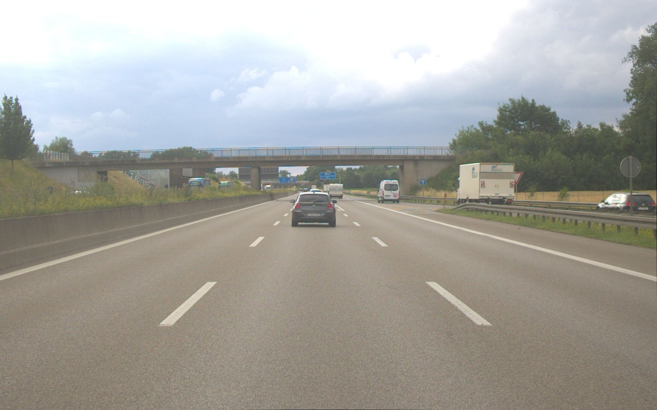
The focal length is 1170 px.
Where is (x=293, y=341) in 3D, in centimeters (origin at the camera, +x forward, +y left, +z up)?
(1177, 33, -140)

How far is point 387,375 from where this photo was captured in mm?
9691

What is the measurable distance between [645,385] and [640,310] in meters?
5.99

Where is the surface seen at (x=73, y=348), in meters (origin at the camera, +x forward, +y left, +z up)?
(11.18, 2.41, -1.40)

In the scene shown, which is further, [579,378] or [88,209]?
[88,209]

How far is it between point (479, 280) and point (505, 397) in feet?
36.9

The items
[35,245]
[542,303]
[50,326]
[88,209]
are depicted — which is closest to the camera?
[50,326]

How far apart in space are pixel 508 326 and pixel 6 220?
42.3ft

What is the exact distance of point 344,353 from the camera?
1094 cm

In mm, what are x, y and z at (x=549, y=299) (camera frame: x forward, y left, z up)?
(16528, -3144, -1381)

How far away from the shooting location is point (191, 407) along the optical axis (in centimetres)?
821

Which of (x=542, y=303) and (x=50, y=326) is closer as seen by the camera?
(x=50, y=326)

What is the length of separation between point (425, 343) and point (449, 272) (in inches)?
397

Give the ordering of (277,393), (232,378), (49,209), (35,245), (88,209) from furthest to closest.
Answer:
(88,209) → (49,209) → (35,245) → (232,378) → (277,393)

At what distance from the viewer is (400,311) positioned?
14.8 meters

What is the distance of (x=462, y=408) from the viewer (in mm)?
8327

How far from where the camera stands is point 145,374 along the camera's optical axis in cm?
972

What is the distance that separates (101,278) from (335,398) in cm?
1224

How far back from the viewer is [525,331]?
42.0 ft

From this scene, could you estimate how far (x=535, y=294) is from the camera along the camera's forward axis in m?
17.3

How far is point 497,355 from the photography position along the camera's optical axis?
35.8 ft

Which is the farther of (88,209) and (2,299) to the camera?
(88,209)

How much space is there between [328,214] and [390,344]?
33413 millimetres
